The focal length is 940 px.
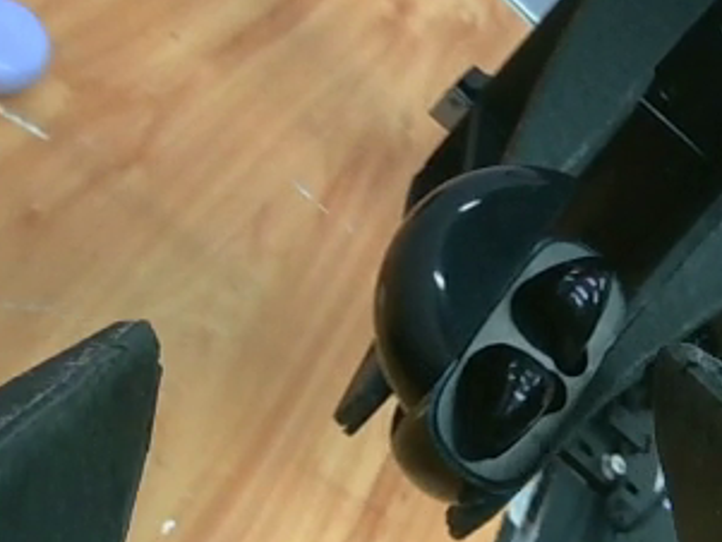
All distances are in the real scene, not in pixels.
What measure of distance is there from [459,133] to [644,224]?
1.79 inches

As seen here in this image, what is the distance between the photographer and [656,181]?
0.198 m

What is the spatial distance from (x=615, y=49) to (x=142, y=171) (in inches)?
12.28

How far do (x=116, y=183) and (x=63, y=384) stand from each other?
32.8 cm

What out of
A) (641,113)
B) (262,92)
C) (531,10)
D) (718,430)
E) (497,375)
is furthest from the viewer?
(531,10)

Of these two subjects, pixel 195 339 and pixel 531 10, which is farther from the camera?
pixel 531 10

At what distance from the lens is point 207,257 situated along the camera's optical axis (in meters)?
0.439

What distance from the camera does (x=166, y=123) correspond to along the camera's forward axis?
1.516 ft

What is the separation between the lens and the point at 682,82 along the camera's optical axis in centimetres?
18.6

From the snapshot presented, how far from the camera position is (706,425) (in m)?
0.116

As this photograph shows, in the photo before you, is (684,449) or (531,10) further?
(531,10)

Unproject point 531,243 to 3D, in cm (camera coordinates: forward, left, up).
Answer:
(14.0, -2.6, 0.4)

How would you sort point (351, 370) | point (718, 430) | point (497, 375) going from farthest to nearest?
point (351, 370) > point (497, 375) > point (718, 430)

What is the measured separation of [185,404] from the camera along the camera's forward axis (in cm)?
39.8

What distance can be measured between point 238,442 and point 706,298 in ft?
0.896

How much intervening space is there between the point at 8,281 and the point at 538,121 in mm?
276

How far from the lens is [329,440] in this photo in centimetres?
43.1

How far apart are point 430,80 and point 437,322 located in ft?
1.599

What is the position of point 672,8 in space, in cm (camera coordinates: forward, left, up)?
(16.3, -5.6, 4.7)

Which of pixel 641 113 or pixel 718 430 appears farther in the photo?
pixel 641 113

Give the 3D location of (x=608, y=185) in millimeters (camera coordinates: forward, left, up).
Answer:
(203, -54, 19)

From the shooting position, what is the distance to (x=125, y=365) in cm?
13.4

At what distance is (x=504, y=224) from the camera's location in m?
0.138
